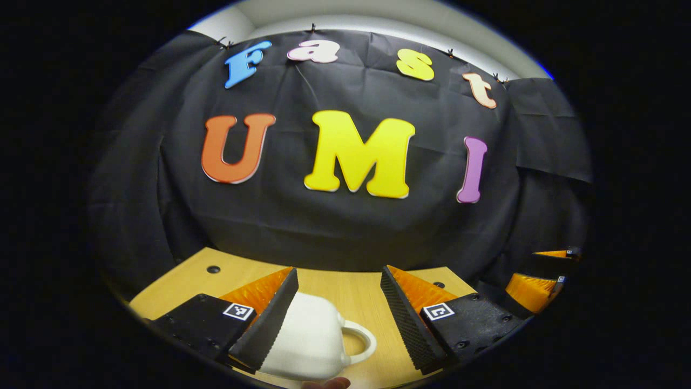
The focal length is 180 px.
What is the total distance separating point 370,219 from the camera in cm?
53.7

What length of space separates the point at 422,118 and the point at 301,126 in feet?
1.334

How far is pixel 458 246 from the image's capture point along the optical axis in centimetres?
60.5

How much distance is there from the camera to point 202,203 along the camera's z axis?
0.445m

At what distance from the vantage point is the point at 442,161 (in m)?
0.527

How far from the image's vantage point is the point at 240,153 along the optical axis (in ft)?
1.462

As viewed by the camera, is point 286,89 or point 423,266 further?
point 423,266

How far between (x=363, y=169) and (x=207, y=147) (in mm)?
526

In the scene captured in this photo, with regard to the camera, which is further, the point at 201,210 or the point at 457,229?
the point at 457,229

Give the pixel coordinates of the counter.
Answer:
(183,278)

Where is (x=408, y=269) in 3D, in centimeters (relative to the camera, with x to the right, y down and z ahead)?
(26.1, 33.3, 61.6)

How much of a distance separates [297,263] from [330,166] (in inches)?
15.07

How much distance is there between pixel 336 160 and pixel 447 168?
391 mm

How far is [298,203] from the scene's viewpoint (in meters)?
0.503

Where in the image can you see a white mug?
(307, 343)

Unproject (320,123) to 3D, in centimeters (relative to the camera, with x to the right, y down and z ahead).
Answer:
(-7.2, -24.9, 46.3)

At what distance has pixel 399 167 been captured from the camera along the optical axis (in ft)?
1.691

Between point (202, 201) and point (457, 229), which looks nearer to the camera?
point (202, 201)

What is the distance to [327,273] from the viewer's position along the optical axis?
538mm
